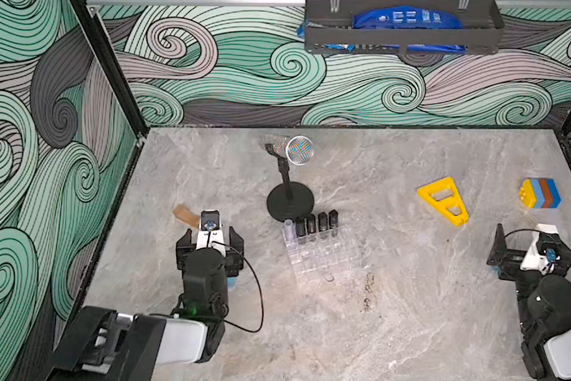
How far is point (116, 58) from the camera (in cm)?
109.6
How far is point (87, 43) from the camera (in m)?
1.033
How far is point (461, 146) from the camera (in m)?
1.201
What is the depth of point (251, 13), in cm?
101.9
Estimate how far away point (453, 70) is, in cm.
114.8
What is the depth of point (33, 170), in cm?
83.9
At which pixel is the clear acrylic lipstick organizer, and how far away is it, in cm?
(312, 255), 95.6 cm
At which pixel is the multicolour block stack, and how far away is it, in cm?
(533, 193), 107.1 cm
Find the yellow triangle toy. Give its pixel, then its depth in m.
(445, 204), 1.057 m
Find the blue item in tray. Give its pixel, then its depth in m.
(403, 16), 0.945 m
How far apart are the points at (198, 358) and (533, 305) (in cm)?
51.1
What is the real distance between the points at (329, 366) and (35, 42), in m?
0.817
